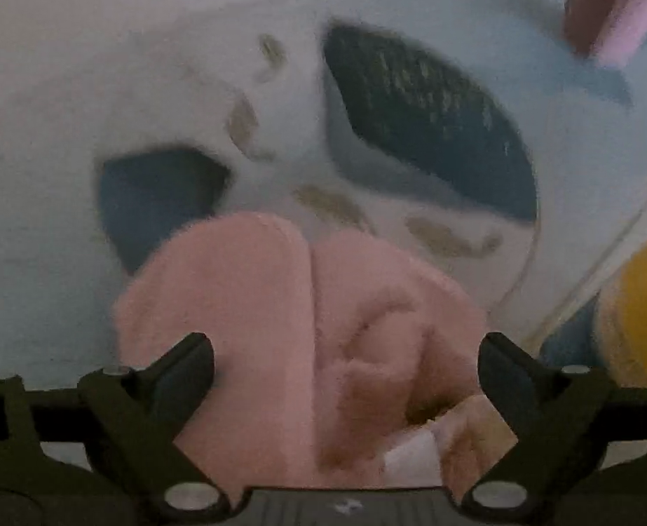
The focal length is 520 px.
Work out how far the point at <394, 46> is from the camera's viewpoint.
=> Roughly 33.6 centimetres.
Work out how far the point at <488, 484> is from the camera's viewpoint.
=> Roughly 6.3 centimetres.
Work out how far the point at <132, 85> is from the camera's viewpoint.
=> Roughly 29.2 centimetres.
